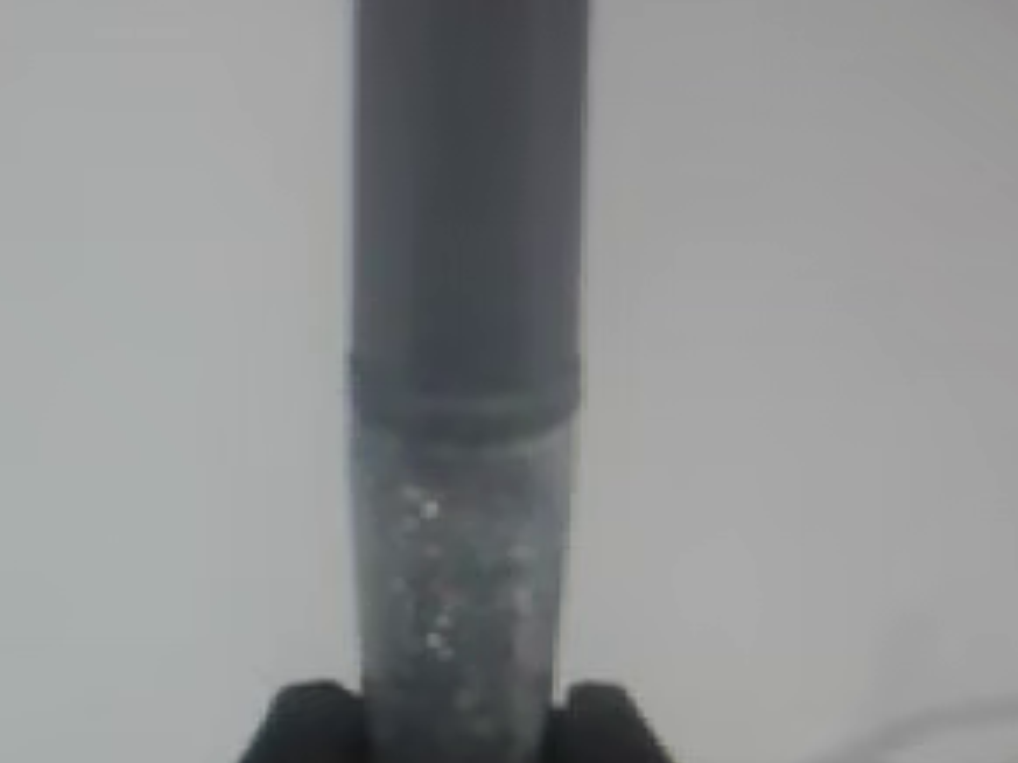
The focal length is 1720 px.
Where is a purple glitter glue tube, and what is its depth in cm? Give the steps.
Position in the image: (474, 449)
Opposite edges: (356, 534), (566, 537)
Size in the image = sqrt((566 - 356)^2 + (537 - 534)^2) = 210 px
Real size: about 1.3 cm
Distance from the camera = focal length * real size / size in the image = 1720 * 1.3 / 210 = 10.6 cm
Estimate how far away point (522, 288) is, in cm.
9.5
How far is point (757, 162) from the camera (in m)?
0.640
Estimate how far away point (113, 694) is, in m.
0.389
